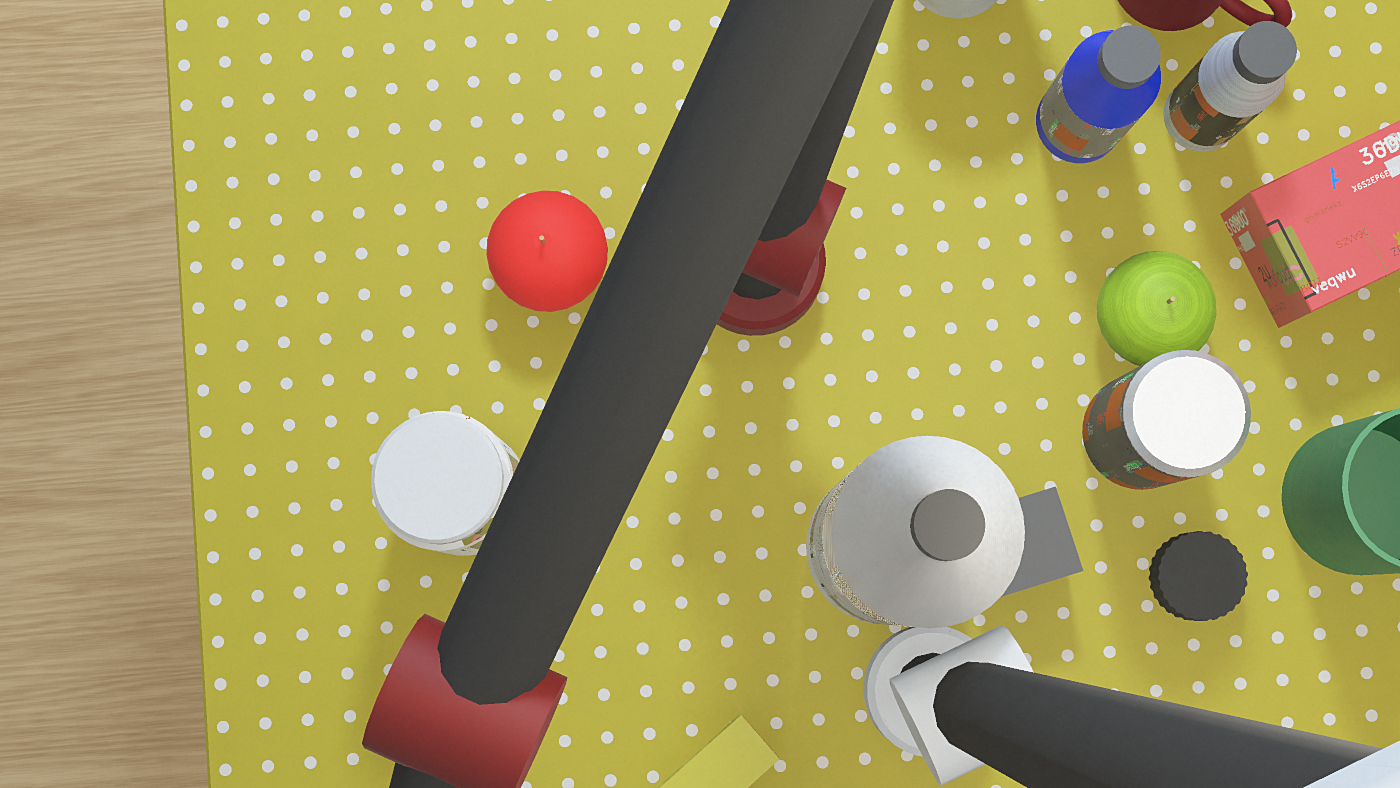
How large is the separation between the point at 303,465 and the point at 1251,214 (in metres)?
0.553

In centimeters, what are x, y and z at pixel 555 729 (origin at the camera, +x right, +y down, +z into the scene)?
(-8.2, 19.0, 115.2)

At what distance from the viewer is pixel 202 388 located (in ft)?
3.846

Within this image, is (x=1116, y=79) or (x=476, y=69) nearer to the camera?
(x=1116, y=79)

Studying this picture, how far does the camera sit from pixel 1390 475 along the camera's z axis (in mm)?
1163

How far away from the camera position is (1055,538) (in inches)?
43.90

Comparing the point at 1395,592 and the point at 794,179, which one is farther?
the point at 1395,592

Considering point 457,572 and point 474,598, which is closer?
point 474,598

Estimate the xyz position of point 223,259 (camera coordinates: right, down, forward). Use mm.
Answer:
(-276, -78, 1180)

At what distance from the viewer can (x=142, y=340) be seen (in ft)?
5.952

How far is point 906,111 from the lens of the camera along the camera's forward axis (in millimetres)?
1189

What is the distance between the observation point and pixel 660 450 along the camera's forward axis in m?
1.169

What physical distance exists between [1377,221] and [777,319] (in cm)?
33.3

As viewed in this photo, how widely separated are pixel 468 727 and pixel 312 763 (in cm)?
36.5

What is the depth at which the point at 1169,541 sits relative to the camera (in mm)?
1149

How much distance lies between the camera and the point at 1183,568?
1137 mm

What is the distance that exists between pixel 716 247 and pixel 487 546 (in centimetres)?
15.9
